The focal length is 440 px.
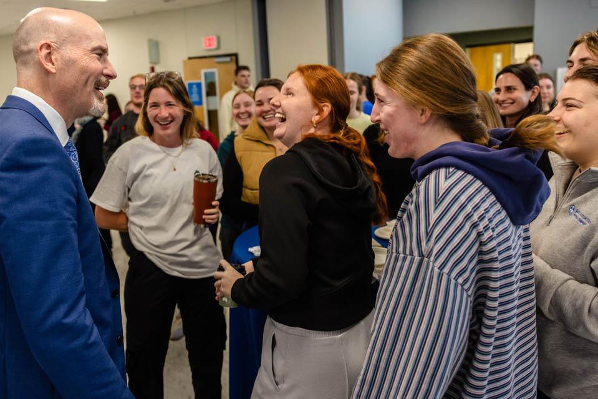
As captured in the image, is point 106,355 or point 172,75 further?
point 172,75

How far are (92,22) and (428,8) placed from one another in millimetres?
8761

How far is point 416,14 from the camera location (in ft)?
29.0

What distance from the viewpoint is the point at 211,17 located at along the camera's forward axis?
8094 mm

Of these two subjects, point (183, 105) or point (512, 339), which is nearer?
point (512, 339)

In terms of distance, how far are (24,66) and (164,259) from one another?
1.04 meters

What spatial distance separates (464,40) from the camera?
9.46 m

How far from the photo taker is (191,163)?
2.03 metres

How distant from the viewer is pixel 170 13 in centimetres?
840

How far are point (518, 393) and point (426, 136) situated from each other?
673 mm

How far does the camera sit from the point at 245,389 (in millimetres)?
1985

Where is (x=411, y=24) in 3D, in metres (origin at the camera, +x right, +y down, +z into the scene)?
(2.26, -3.51, 8.92)

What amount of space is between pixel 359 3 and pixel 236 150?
5.04 m

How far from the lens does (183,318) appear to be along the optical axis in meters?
2.08

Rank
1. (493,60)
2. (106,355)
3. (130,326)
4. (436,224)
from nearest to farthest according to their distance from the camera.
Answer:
1. (436,224)
2. (106,355)
3. (130,326)
4. (493,60)

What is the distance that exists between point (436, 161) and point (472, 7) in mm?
8602

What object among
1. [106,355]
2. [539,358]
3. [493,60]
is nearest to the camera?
[106,355]

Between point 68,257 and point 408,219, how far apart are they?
716mm

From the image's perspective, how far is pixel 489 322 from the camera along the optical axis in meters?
0.93

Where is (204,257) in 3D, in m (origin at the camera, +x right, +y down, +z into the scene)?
(-0.42, 0.26, 1.98)

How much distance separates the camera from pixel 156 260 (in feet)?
6.26

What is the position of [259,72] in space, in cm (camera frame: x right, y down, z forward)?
(-58, -187, 656)

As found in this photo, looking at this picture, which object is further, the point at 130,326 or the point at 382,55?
the point at 130,326
